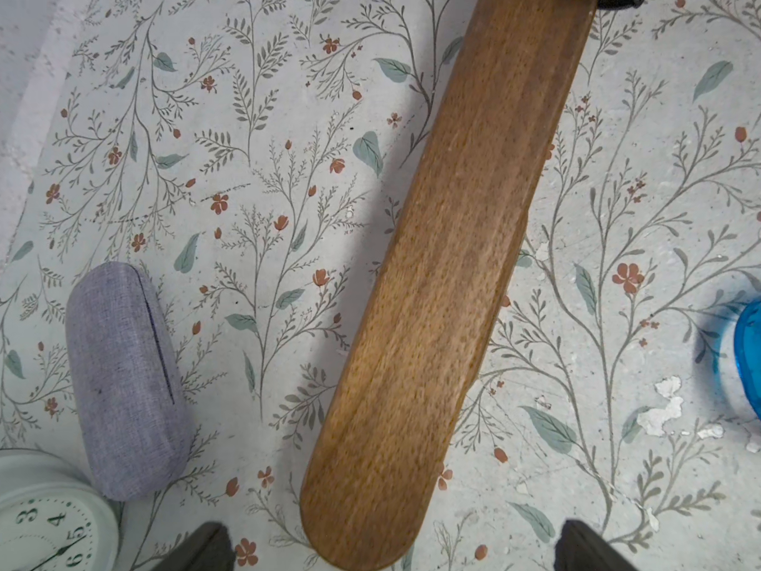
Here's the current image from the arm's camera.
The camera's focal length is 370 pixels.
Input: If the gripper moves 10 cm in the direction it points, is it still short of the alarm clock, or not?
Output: No
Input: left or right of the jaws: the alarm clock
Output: left
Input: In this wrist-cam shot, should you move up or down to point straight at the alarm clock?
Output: down
